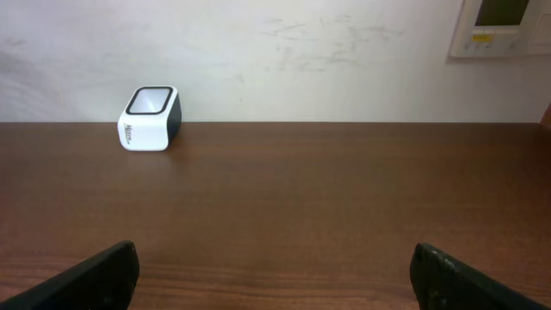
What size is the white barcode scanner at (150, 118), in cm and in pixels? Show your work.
Physical span ≈ 11.3 cm
Edge pixels: (120, 118), (181, 118)
Span in the image = 181 − 120 = 61 px
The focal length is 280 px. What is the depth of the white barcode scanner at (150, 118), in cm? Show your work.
Depth = focal length × physical span ÷ span in the image = 280 × 11.3 ÷ 61 = 51.9 cm
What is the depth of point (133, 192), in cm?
40.9
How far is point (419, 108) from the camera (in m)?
0.60
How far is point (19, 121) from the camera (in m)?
0.66
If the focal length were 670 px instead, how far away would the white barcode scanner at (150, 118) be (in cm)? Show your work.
Depth = focal length × physical span ÷ span in the image = 670 × 11.3 ÷ 61 = 124.1 cm
